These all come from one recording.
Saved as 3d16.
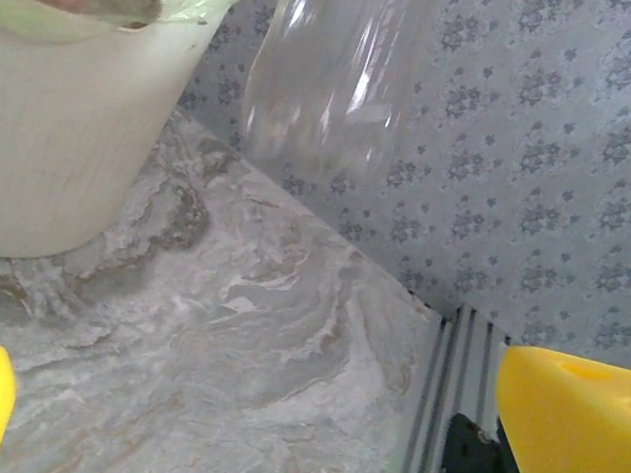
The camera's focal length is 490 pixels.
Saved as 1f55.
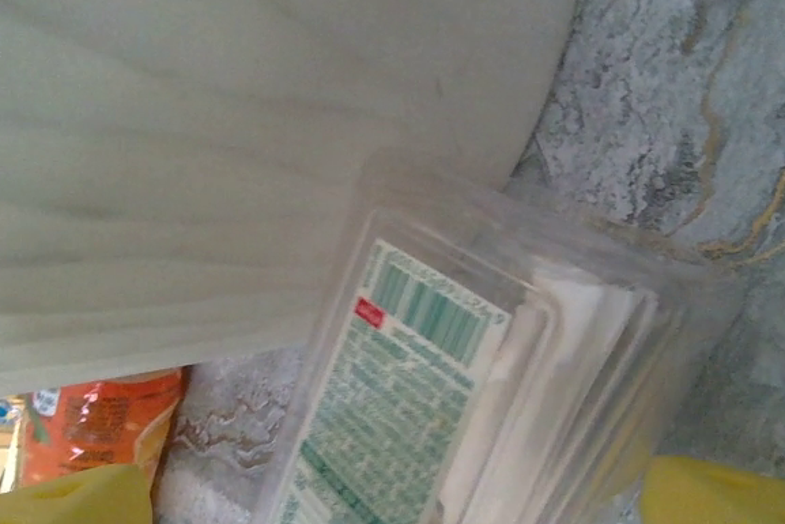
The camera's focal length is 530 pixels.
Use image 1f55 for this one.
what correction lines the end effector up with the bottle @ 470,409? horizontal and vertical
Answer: Right by 0.4 inches, then up by 1.1 inches
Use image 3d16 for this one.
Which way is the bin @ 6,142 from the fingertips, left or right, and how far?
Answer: Left by 6.5 inches
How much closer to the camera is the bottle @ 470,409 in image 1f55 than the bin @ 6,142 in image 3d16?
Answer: 10.0 inches
